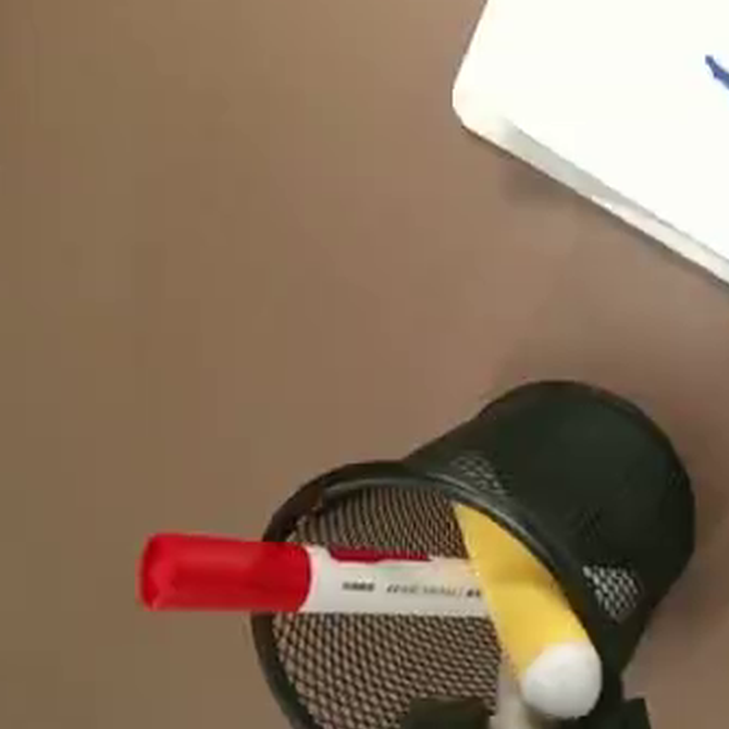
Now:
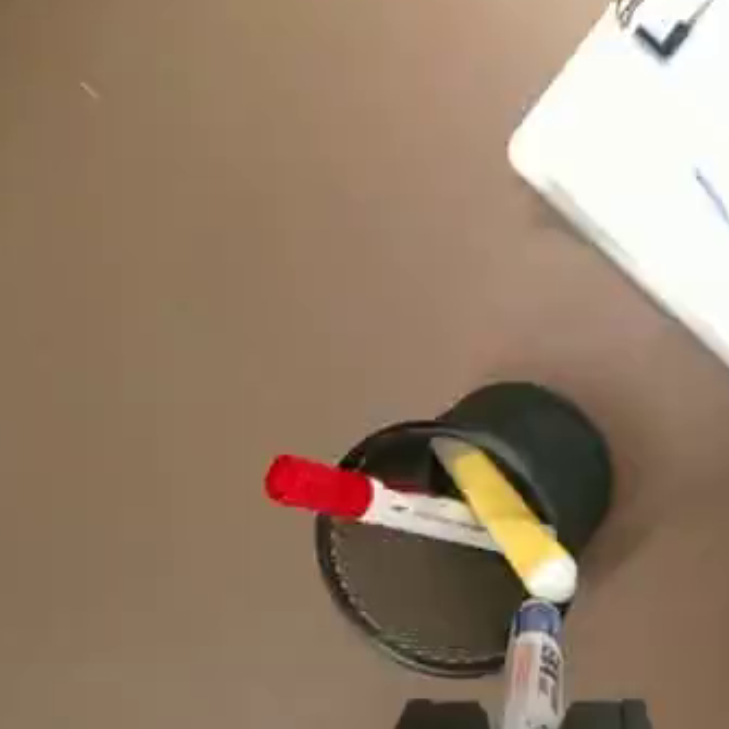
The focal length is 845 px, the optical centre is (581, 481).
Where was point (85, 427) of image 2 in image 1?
[79, 546]
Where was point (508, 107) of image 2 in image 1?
[444, 42]
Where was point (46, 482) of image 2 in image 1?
[58, 611]
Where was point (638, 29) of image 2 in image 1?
out of view
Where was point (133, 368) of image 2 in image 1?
[108, 471]
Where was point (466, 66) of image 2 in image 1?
[381, 1]
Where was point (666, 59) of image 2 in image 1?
out of view
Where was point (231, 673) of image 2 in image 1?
out of view
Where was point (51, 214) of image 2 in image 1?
out of view
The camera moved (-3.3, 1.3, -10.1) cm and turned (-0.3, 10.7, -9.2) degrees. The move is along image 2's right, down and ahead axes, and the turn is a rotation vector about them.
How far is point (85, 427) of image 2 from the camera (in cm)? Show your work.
Same point in image 1: (79, 546)
Lens distortion: small
Without the rotation = (79, 546) rotated by (0.3, -10.7, 9.2) degrees = (-168, 444)
Disparity in x = -168 - 85 = -253 px
Pixels from centre = -168 - 581 = -749 px
Depth = (focal length * move right - pixels from centre * move ahead) / disparity = (845 * (-3.3) - (-749) * (-10.1)) / (-253) = (-2788.5 - 7564.9) / (-253) = -10353.4 / (-253) = 40.9 cm
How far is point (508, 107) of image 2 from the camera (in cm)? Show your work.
Same point in image 1: (444, 42)
Lens distortion: small
Without the rotation = (444, 42) rotated by (0.3, -10.7, 9.2) degrees = (353, -12)
Disparity in x = 353 - 508 = -155 px
Pixels from centre = 353 - 581 = -228 px
Depth = (focal length * move right - pixels from centre * move ahead) / disparity = (845 * (-3.3) - (-228) * (-10.1)) / (-155) = (-2788.5 - 2302.8) / (-155) = -5091.3 / (-155) = 32.8 cm
